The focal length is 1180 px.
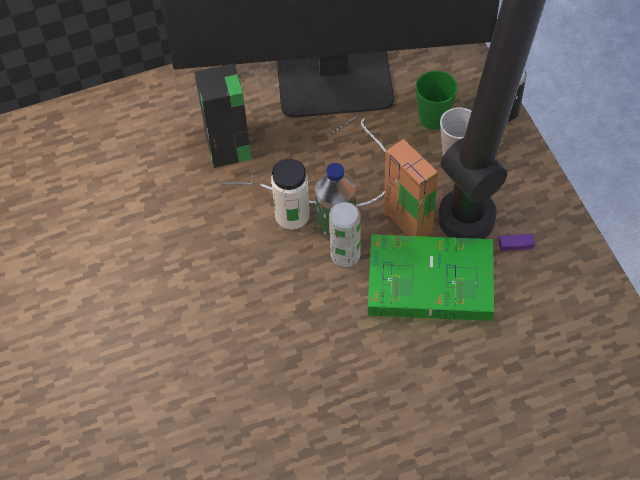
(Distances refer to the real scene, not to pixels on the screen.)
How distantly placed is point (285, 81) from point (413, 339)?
0.612 m

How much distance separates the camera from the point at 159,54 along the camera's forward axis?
2640 mm

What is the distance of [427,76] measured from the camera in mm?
2218

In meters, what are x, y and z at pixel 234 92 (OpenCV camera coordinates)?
(-0.149, -0.258, 2.066)

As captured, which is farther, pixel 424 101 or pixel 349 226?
pixel 424 101

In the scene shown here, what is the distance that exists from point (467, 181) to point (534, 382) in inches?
13.89

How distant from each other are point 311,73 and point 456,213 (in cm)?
45.0

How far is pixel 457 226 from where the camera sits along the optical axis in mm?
2096

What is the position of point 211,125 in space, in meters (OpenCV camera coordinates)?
(-0.194, -0.205, 2.117)

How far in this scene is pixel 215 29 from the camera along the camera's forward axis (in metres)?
2.172

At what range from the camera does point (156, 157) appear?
88.17 inches

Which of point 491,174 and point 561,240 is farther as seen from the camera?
point 561,240

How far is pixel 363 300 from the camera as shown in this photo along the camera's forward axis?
206.0 centimetres

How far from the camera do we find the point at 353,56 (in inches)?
92.50

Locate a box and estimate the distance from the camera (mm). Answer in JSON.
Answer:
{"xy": [223, 114], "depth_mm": 2100}

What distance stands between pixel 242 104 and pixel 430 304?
1.587 ft

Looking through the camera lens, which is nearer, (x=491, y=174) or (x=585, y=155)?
(x=491, y=174)

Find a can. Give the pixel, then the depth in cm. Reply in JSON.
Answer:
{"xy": [344, 234], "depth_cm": 200.3}

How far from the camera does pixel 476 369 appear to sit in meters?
1.982
